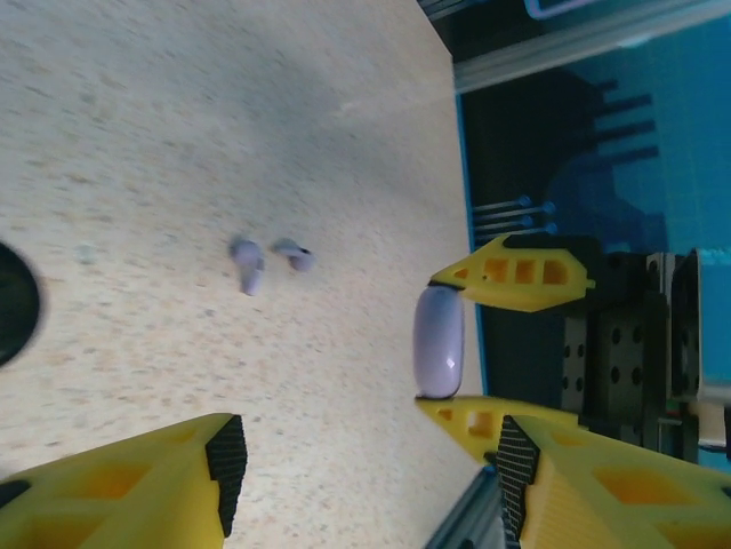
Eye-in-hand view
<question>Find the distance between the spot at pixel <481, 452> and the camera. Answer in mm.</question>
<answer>It's roughly 176mm from the lens.</answer>
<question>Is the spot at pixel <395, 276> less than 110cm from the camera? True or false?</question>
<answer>true</answer>
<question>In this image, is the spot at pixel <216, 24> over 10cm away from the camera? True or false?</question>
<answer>true</answer>
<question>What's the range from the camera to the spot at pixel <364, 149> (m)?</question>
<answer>Depth: 0.444m.</answer>
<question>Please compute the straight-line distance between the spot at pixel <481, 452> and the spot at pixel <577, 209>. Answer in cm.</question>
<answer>I'd say 67.9cm.</answer>
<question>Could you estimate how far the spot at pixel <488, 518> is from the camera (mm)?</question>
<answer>Around 691mm.</answer>
